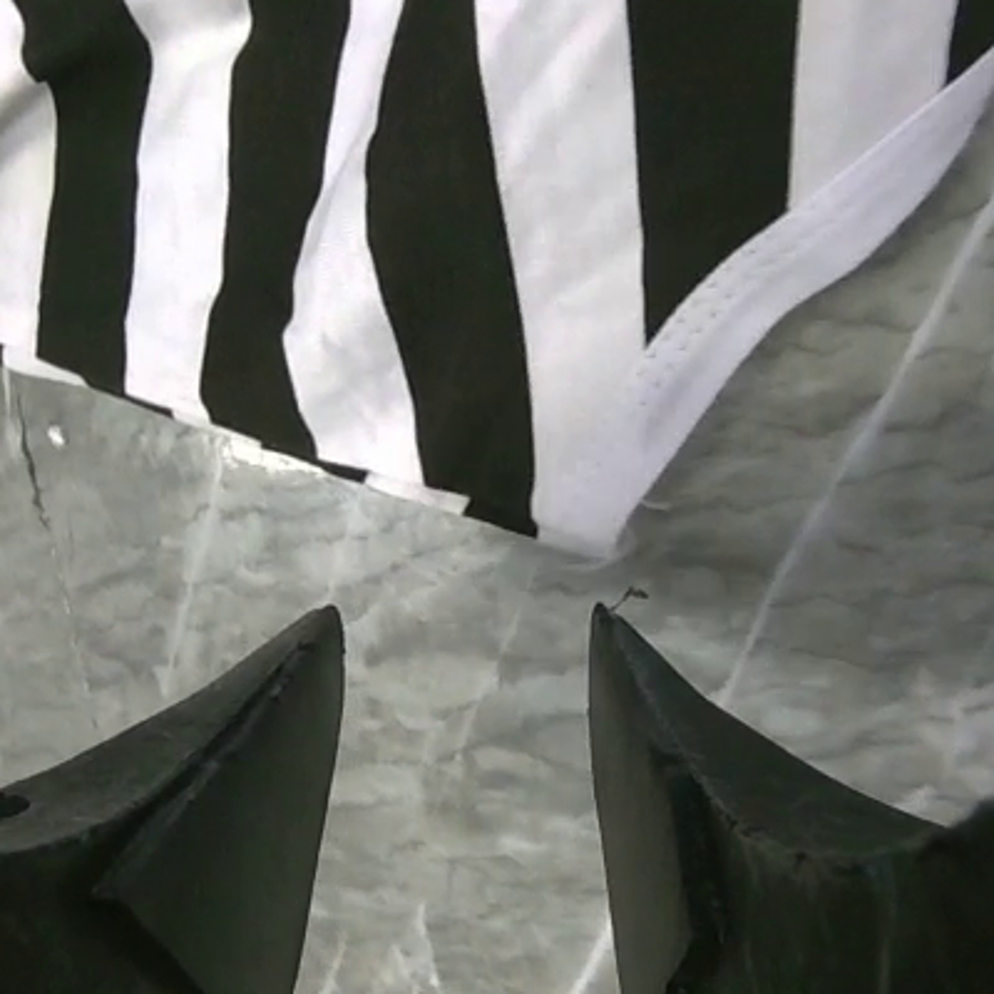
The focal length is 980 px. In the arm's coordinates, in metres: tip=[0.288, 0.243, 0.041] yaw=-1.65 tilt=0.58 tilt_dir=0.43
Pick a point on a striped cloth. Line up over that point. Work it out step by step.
Striped cloth: pixel (431, 209)
Where the gripper would land: (520, 562)
Offset right in the picture ≈ -0.013 m
Offset up in the picture ≈ 0.060 m
Picture right, in the arm's axes = (cos(yaw), sin(yaw)) = (cos(-1.65), sin(-1.65)) = (-0.079, -0.997)
Picture up, in the arm's axes = (-sin(yaw), cos(yaw)) = (0.997, -0.079)
Move = offset right * picture right + offset up * picture up = -0.013 * (-0.079, -0.997) + 0.060 * (0.997, -0.079) = (0.061, 0.008) m
Goal = tip + move = (0.288, 0.243) + (0.061, 0.008) = (0.349, 0.251) m
Length of the move = sqrt(0.061^2 + 0.008^2) = 0.062 m
Already lined up (within 0.02 m)? 0.062 >= 0.02, so no
